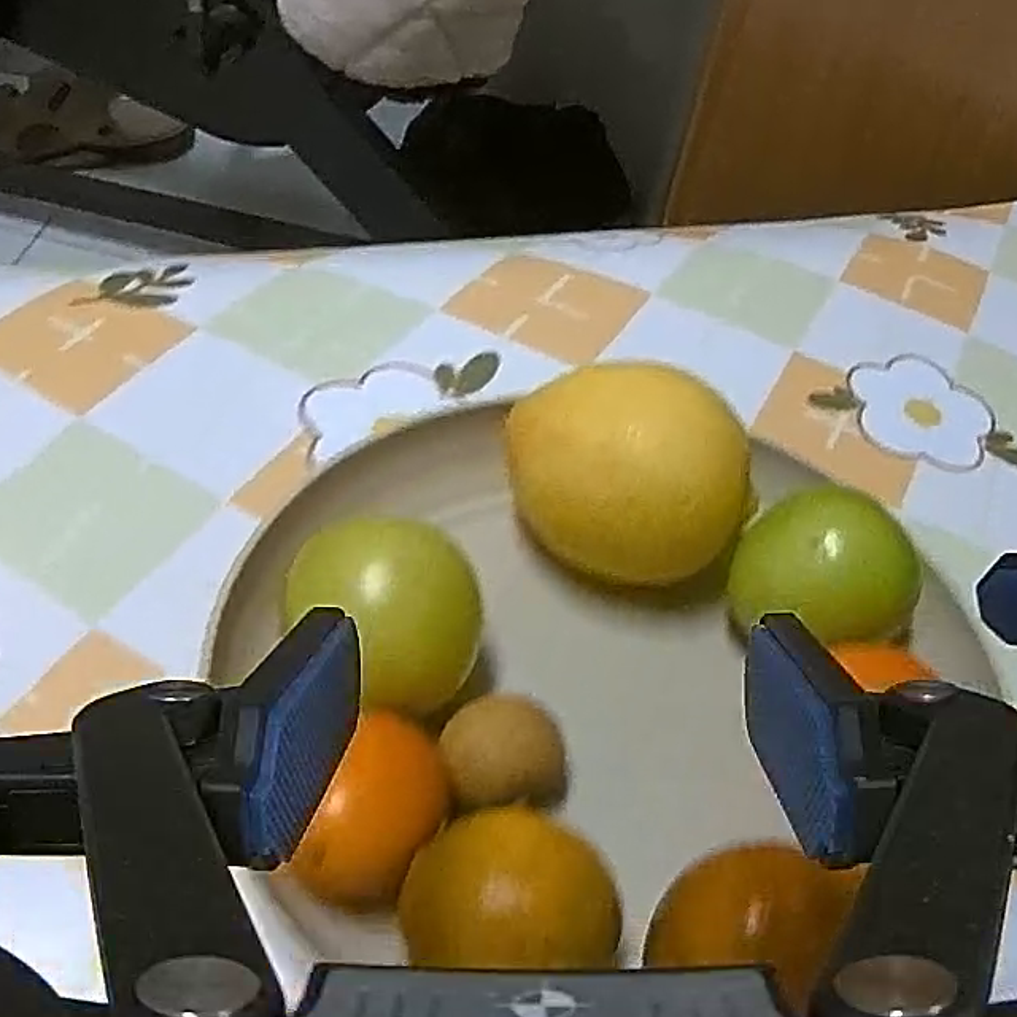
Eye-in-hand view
- From this photo, how wide is the yellow lemon located at 631,461? Reply in plain English.
- 6.0 cm wide.
- How much distance separates the camera from the yellow lemon located at 631,461? Reply in plain English.
- Roughly 28.9 cm from the viewpoint.
- Guess how far the beige plate is from the lens. Reply in plain English.
- 29.3 cm, roughly.
